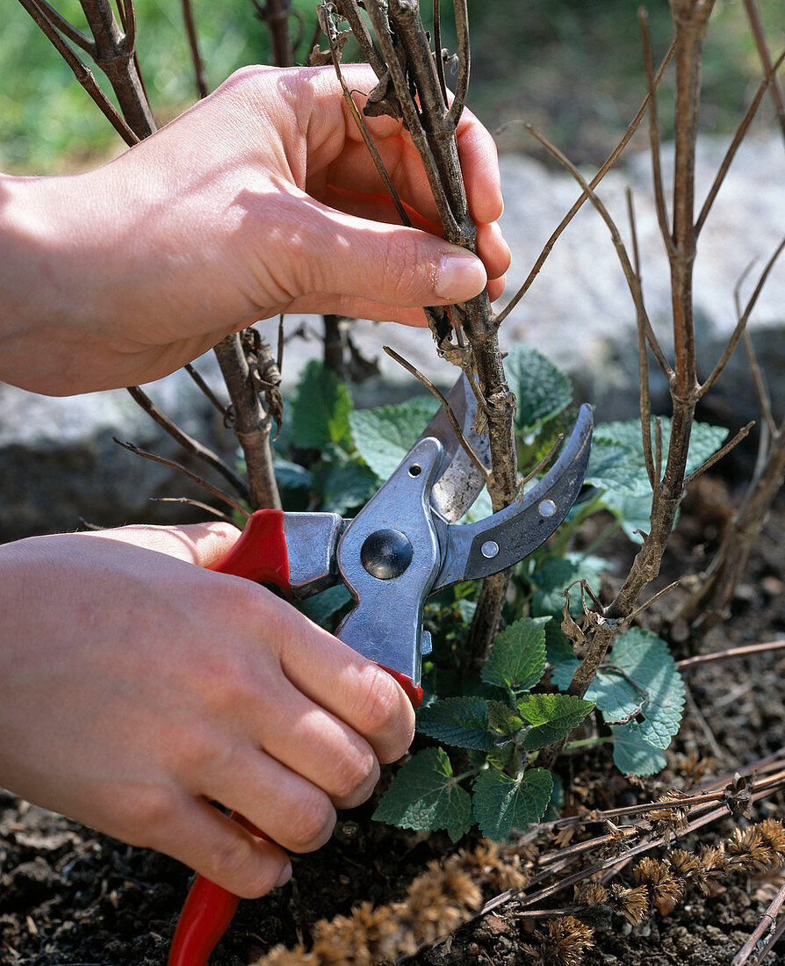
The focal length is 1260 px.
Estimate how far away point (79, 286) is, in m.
0.341
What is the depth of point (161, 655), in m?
0.343
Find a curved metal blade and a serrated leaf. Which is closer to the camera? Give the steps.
Curved metal blade: at (520, 517), depth: about 38.0 cm
Serrated leaf: at (630, 457), depth: about 43.7 cm
Comparison: 38.0 < 43.7
Closer: curved metal blade
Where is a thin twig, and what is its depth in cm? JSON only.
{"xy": [642, 350], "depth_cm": 32.9}
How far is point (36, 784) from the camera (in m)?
0.339
